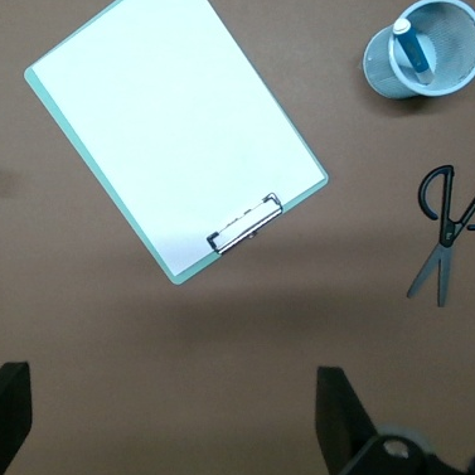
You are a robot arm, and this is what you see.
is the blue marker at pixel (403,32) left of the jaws No
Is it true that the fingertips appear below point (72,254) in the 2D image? Yes
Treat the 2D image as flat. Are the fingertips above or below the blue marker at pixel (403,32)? Below
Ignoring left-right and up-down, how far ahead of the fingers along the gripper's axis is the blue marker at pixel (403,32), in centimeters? 28.7
